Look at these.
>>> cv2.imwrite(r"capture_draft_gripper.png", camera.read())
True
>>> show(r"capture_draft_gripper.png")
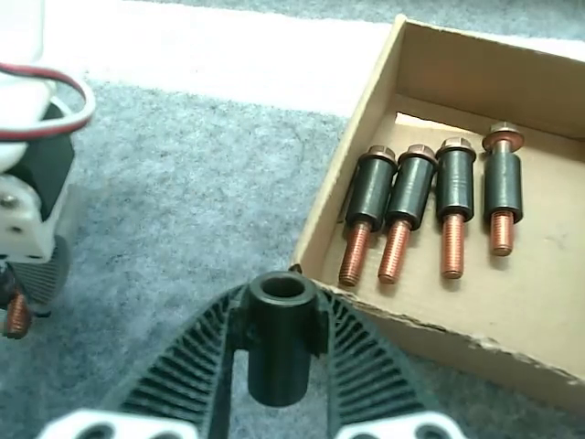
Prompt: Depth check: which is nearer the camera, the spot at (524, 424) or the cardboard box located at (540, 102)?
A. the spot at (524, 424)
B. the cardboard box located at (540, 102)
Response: A.

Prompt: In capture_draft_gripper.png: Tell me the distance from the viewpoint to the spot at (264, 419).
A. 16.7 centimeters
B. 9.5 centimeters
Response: A.

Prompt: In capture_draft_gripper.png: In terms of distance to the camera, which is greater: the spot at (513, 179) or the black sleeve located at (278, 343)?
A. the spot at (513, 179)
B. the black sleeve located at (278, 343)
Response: A.

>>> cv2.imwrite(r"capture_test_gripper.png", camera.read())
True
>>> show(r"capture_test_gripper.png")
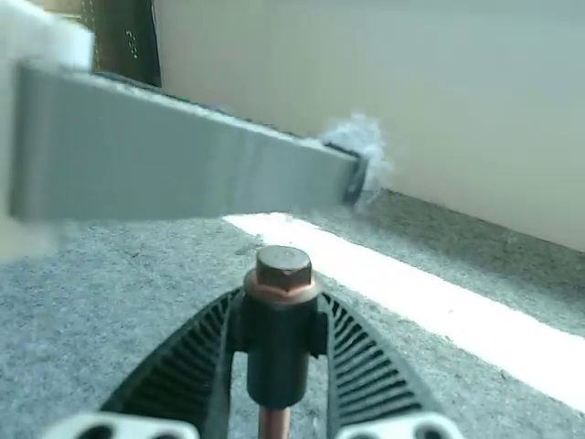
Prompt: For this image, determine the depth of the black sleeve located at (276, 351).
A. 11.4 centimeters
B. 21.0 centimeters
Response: A.

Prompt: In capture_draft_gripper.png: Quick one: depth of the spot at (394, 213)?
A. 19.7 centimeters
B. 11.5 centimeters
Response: A.

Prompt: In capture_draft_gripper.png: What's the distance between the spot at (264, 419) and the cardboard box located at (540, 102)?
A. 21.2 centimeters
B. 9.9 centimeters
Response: A.

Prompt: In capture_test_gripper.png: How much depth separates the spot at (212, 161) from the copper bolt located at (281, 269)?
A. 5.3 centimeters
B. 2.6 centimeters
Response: B.

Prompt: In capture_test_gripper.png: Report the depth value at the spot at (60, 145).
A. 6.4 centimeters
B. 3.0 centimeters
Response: A.

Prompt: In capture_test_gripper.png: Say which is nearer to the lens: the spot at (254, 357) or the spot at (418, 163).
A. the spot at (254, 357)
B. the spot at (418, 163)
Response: A.

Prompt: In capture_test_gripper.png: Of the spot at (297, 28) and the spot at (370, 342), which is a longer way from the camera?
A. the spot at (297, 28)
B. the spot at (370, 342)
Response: A.

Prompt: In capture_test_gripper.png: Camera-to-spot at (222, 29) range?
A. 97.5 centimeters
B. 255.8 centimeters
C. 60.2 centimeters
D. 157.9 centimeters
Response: C.

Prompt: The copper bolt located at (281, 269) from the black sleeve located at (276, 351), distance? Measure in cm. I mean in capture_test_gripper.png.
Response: 2.4 centimeters

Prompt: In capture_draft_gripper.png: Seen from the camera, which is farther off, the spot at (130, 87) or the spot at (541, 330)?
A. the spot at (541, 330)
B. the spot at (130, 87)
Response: B.

